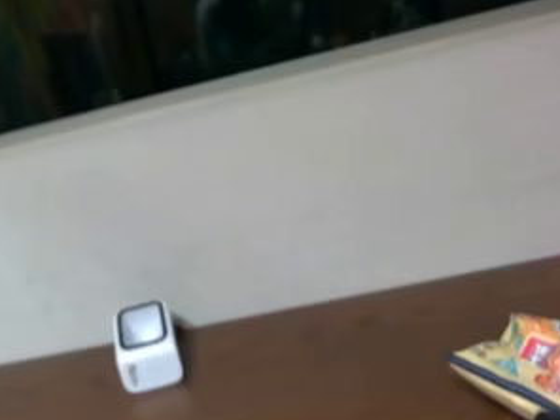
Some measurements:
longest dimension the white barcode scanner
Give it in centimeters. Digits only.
13.3
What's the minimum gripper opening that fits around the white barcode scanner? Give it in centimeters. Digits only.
8.6
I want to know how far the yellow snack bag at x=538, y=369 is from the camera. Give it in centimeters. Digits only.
66.2
